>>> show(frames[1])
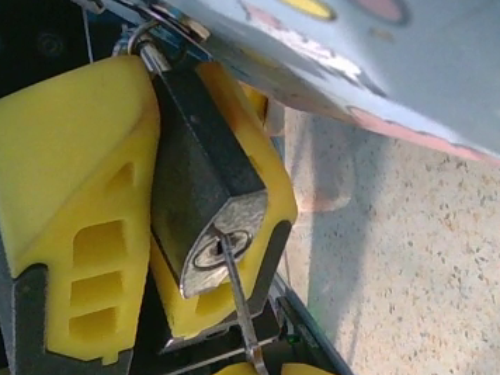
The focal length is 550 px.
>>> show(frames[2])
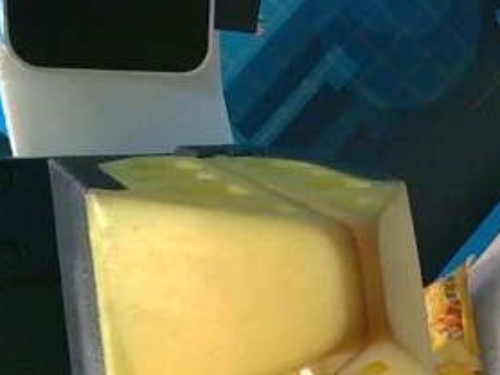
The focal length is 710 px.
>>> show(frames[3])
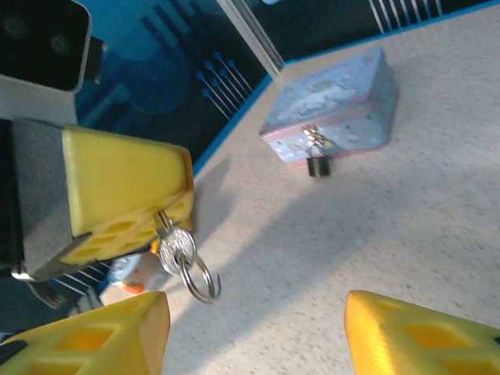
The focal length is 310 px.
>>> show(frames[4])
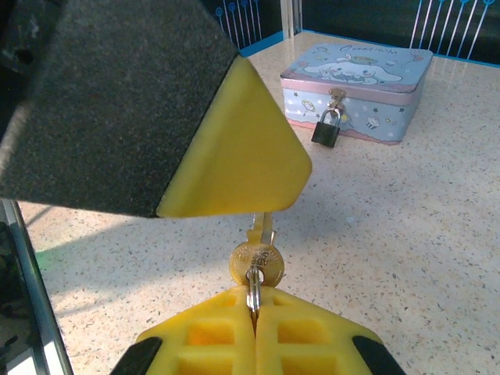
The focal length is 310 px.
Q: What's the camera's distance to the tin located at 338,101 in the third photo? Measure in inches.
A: 15.7in or so.
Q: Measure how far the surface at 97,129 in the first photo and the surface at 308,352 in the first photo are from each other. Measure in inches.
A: Looks like 14.6in.
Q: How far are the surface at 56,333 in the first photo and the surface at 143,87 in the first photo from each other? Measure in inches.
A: That's roughly 2.0in.
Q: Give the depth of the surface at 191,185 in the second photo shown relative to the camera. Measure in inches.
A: Estimated at 4.0in.
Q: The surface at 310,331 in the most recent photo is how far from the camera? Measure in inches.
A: 2.9in.
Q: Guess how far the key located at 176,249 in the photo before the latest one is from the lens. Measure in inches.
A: Somewhere near 4.2in.
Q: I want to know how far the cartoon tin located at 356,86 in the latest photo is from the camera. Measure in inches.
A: The depth is 14.6in.
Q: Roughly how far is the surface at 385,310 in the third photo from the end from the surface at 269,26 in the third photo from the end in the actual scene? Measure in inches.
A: Estimated: 26.3in.
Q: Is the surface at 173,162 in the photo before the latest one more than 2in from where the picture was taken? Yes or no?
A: Yes.
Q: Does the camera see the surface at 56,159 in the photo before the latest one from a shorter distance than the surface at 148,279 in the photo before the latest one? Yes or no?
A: Yes.
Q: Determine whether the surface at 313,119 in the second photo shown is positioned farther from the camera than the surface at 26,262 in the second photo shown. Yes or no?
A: Yes.
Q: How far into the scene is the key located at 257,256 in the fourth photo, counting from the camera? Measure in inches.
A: 3.9in, roughly.
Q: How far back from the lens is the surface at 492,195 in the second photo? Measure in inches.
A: Its depth is about 30.0in.
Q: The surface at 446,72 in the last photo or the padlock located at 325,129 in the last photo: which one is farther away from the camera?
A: The surface at 446,72 in the last photo, I'd say.
